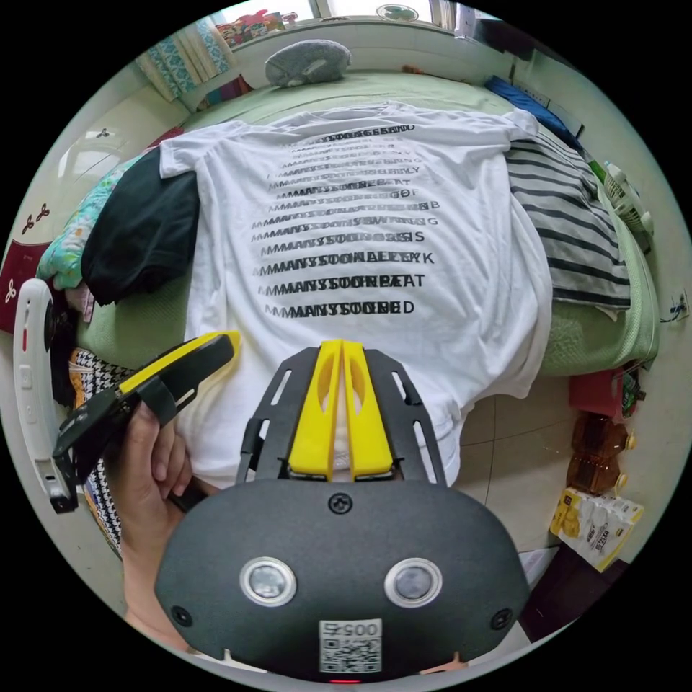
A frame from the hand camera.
1. Does the gap between the lens and the spot at <271, 349> exceed 0.1 m? Yes or no?
Yes.
2. Give me the depth of the spot at <438, 266>.
0.19 m.
3. Tell me how far into the scene the spot at <311, 205> sits, measured from the camera.
0.23 m.
4. What's the distance to the spot at <337, 194> from the camera position?
0.23 m.
5. Distance from camera: which is greater, the spot at <373, 291> or the spot at <199, 221>?
The spot at <199, 221>.
6. Estimate the distance from the camera to the spot at <465, 339>.
0.19 m.
